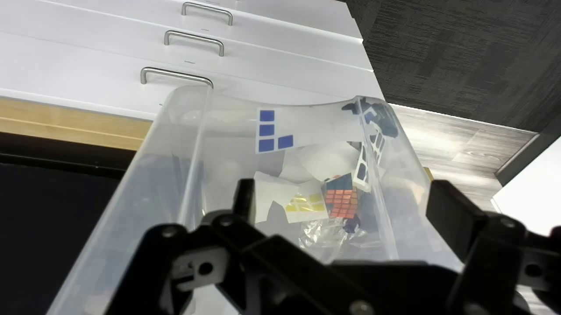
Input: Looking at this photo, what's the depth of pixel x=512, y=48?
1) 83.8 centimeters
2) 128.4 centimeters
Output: 2) 128.4 centimeters
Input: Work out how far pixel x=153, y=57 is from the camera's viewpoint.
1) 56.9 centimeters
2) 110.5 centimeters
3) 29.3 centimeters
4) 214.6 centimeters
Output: 1) 56.9 centimeters
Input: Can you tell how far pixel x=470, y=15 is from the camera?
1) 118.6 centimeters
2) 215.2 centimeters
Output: 1) 118.6 centimeters
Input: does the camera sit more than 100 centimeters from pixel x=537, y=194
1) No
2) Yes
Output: 2) Yes
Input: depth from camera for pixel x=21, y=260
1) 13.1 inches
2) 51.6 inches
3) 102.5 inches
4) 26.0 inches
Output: 1) 13.1 inches
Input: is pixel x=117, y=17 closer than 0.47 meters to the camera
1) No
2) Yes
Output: 1) No
